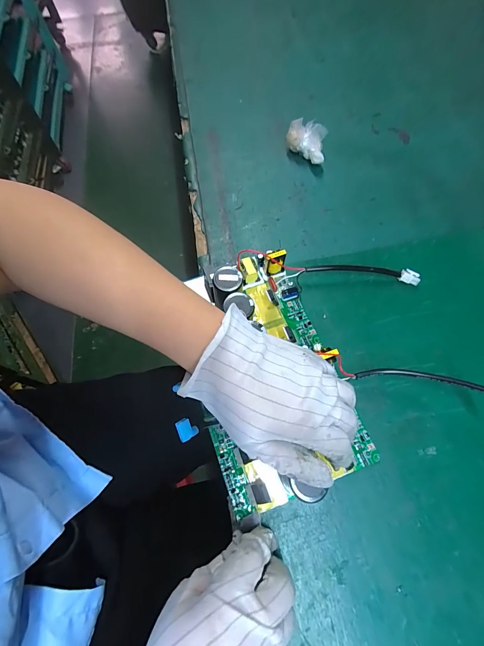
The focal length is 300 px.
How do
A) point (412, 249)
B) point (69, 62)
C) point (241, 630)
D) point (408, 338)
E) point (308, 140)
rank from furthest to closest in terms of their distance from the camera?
point (69, 62) → point (308, 140) → point (412, 249) → point (408, 338) → point (241, 630)

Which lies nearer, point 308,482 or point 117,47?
point 308,482

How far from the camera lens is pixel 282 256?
326 millimetres

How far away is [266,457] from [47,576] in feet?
0.80

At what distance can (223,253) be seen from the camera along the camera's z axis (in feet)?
1.23

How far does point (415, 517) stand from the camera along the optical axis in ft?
0.84

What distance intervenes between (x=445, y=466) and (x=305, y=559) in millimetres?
148

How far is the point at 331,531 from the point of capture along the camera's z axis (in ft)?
0.83

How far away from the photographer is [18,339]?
2.906 feet

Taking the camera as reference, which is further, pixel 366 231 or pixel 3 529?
pixel 366 231

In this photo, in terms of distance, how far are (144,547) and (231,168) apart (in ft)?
1.74

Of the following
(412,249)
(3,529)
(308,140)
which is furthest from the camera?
(308,140)

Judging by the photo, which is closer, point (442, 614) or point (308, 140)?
point (442, 614)

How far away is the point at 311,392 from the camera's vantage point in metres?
0.21

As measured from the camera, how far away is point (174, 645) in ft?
0.59

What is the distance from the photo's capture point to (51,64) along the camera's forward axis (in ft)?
5.11

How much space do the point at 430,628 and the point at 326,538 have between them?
92 millimetres

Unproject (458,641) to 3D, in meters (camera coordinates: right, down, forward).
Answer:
(0.161, 0.237, 0.224)

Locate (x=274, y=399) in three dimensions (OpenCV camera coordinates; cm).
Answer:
(2.2, 5.3, 20.7)

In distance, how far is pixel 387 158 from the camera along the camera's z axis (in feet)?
1.45

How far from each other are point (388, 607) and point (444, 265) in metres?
0.34

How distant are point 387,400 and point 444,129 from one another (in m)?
0.42

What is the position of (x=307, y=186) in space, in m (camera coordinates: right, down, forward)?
(0.092, -0.192, 0.423)
